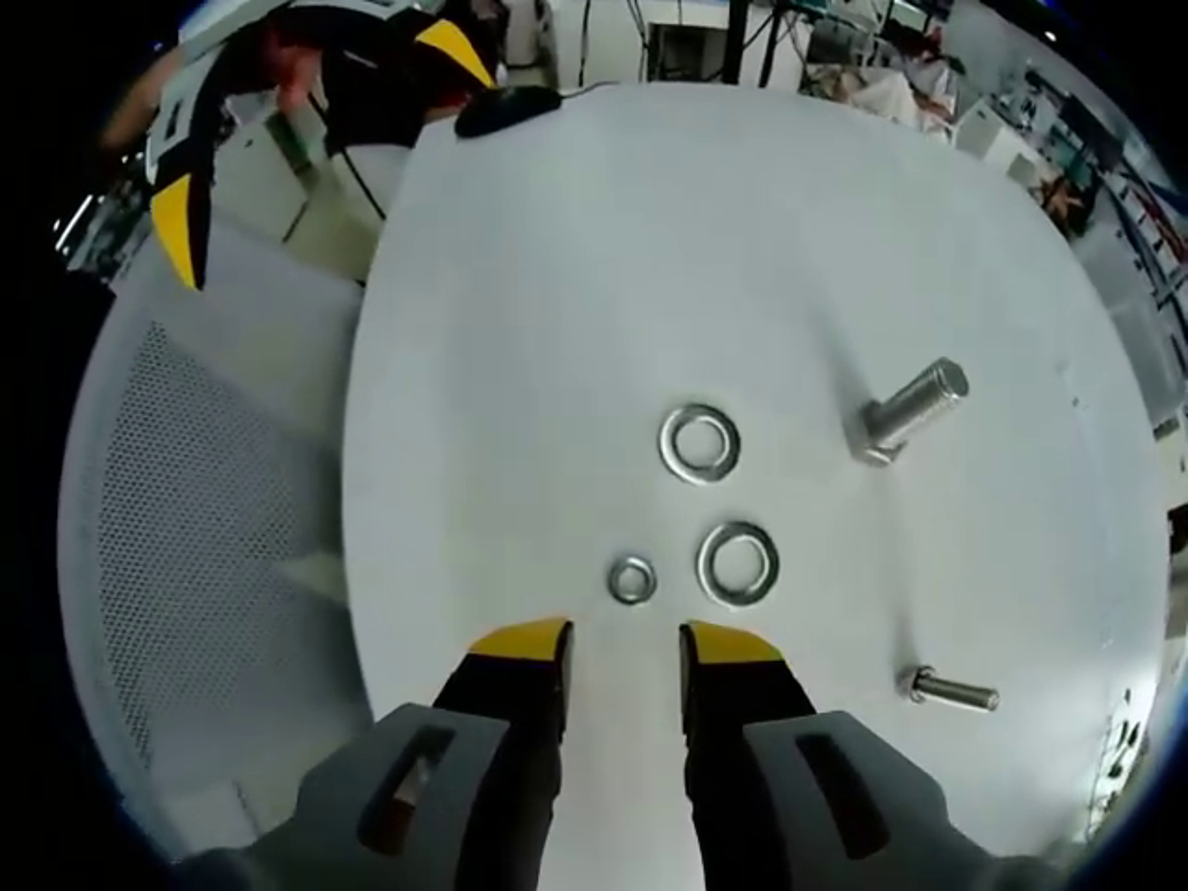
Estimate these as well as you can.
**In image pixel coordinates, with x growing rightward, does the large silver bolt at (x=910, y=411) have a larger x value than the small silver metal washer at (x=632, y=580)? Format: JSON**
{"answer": "yes"}

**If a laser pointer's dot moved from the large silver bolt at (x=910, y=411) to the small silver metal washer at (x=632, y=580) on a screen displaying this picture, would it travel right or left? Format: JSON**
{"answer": "left"}

